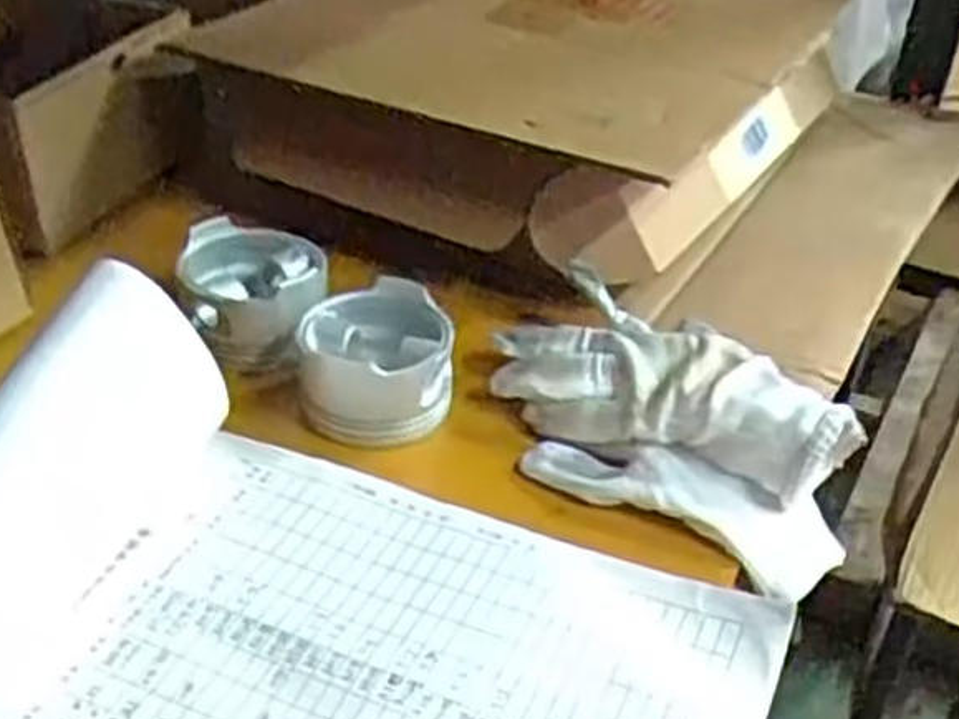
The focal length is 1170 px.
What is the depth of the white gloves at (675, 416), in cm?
59.5
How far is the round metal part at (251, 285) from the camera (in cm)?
62.8
